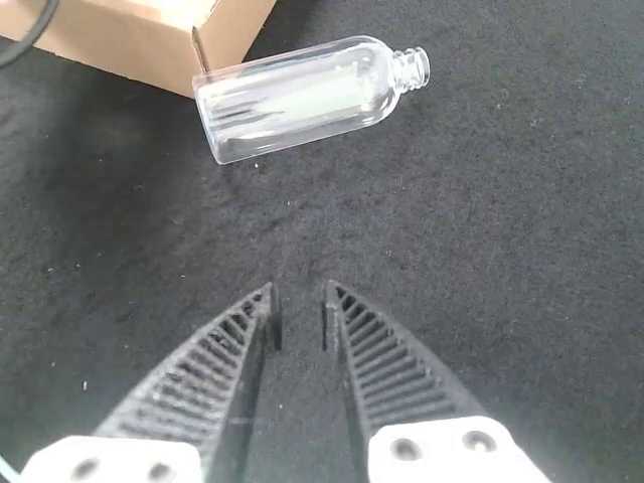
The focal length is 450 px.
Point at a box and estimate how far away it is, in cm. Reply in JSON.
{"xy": [131, 35], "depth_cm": 21.7}
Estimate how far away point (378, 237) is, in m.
0.215
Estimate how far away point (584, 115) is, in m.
0.241
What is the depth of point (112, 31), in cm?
22.0
